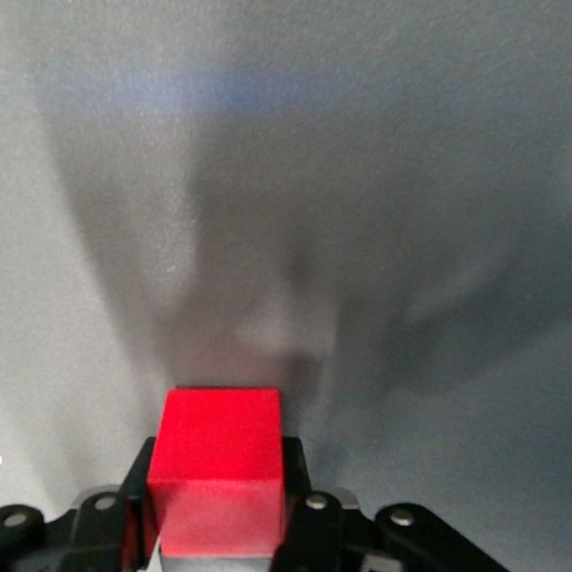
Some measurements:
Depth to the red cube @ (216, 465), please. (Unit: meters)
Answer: 0.127
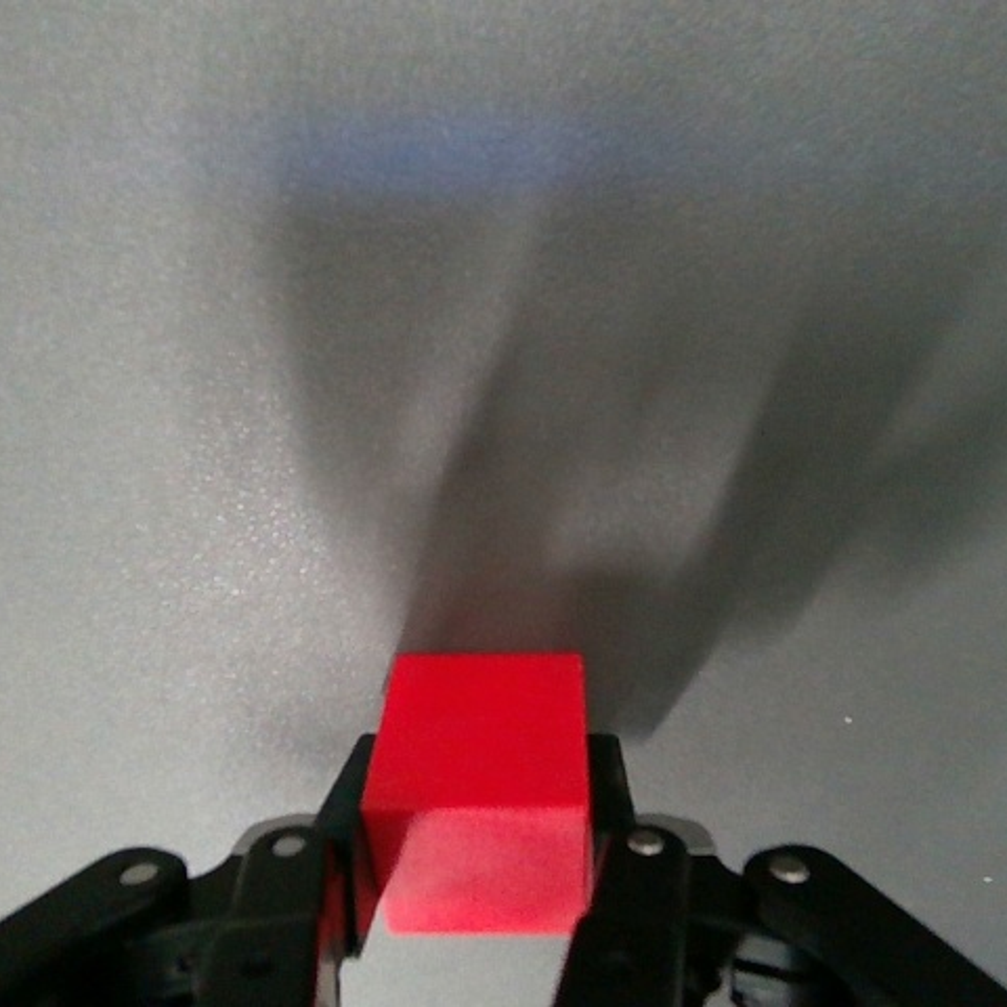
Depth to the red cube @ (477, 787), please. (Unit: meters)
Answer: 0.126
